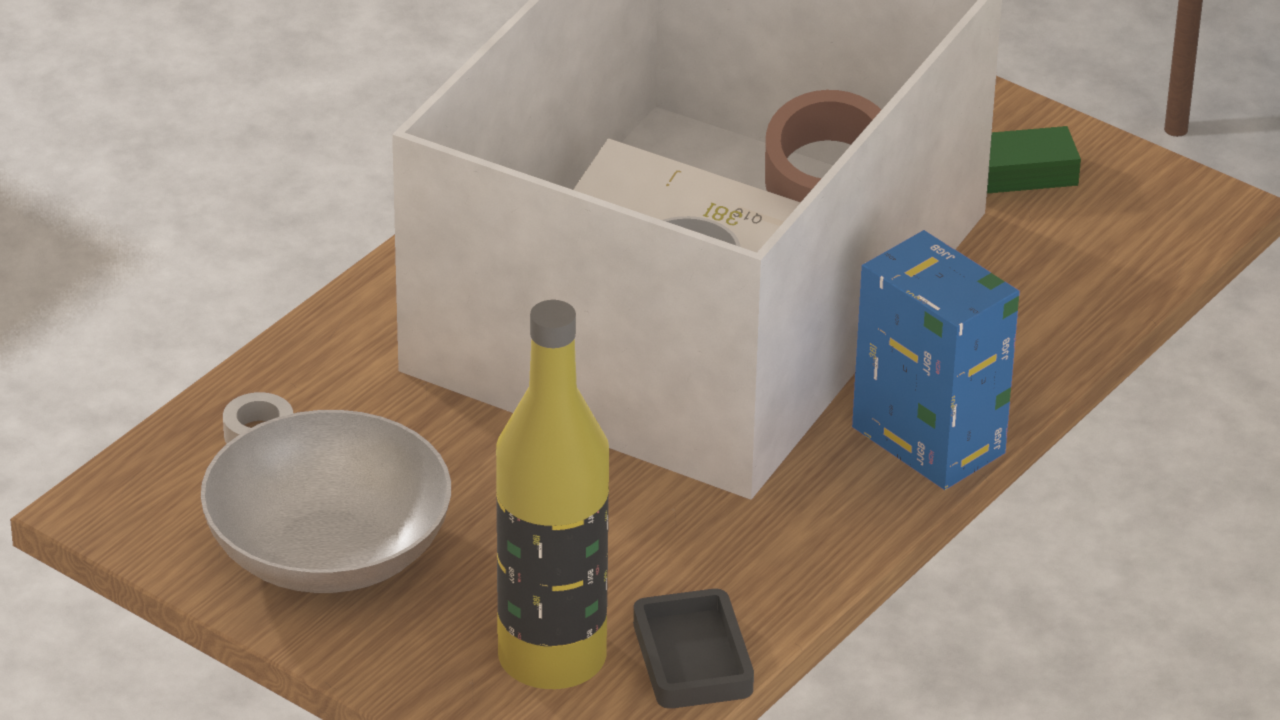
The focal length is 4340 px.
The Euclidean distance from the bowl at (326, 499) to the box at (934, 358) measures 1.5 ft.
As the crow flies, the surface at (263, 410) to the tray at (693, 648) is 1.3 ft.
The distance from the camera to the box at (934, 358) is 10.2 ft.
